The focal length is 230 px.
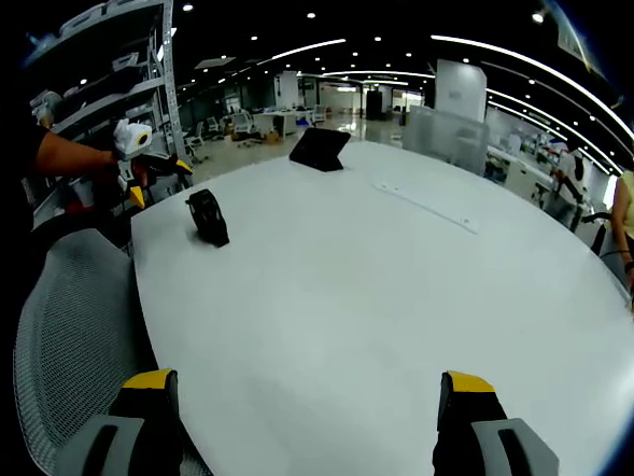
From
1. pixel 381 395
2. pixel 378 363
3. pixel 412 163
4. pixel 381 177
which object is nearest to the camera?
pixel 381 395

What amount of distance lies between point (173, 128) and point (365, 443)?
50.89 inches

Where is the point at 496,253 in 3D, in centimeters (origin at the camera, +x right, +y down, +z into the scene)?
(36.0, 2.0, 35.2)

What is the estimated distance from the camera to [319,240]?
1.255 feet

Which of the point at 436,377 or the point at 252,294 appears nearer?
the point at 436,377

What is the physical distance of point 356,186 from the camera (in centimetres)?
57.3

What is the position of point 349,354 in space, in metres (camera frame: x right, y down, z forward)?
(0.035, 0.122, 0.217)

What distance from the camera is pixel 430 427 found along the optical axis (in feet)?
0.465

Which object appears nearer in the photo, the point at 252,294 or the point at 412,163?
the point at 252,294

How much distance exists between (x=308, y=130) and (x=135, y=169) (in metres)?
0.633

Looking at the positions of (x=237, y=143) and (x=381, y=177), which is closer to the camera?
(x=381, y=177)

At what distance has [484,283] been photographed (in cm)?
29.2

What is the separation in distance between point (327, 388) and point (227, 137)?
562.4cm

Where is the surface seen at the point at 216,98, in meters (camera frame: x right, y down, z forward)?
(-2.502, -3.681, 4.678)

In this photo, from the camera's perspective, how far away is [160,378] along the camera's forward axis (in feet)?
0.237

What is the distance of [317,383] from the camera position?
19.0 cm

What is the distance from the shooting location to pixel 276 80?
4985mm

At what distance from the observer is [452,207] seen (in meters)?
0.496

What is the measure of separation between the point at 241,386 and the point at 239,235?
0.275 meters

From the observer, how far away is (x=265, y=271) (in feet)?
1.062

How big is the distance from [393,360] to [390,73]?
6742 mm

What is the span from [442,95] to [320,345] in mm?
5907

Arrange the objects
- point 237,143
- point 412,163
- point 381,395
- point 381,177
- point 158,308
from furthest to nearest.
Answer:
point 237,143, point 412,163, point 381,177, point 158,308, point 381,395
